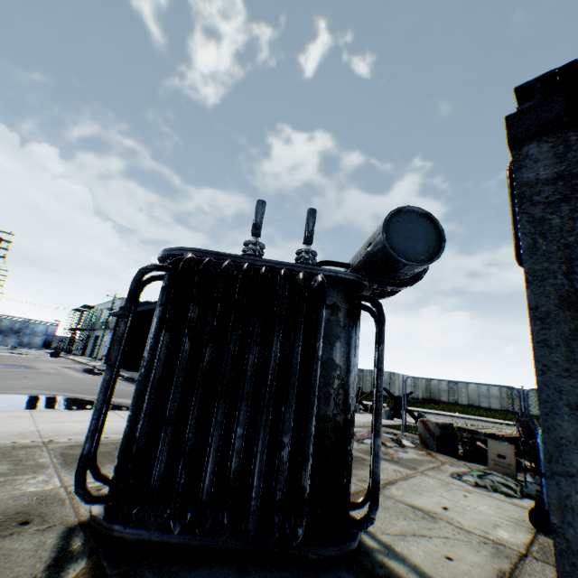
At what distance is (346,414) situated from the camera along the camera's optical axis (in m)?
3.28

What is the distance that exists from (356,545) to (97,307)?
62.2m

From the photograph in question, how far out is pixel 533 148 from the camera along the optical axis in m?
1.73

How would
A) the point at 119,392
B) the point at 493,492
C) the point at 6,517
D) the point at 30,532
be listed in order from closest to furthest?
the point at 30,532, the point at 6,517, the point at 493,492, the point at 119,392

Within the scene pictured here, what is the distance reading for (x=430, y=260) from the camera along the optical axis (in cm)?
346

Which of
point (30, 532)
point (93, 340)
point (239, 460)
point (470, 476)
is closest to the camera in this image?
point (239, 460)

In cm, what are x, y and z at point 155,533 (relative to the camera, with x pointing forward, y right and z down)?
(262, -121, 222)

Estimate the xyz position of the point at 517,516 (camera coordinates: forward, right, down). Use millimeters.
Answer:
(4551, 3605, 3577)

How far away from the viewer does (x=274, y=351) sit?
8.95 ft

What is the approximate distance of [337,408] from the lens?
323 centimetres

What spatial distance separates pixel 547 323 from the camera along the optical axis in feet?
4.79

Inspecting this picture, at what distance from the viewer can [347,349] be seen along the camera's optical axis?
11.3 feet

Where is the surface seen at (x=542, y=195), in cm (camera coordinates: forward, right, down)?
(163, 143, -53)

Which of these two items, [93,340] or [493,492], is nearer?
[493,492]

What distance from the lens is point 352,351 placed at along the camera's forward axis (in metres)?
3.54

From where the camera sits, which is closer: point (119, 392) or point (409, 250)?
point (409, 250)

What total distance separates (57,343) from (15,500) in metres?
82.5

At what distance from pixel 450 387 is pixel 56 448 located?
46494 millimetres

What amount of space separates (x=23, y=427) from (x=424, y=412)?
27366 mm

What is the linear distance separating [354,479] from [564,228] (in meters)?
5.35

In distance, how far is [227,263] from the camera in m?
3.01

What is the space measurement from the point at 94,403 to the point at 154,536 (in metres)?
9.86

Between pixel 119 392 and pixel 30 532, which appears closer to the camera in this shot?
pixel 30 532
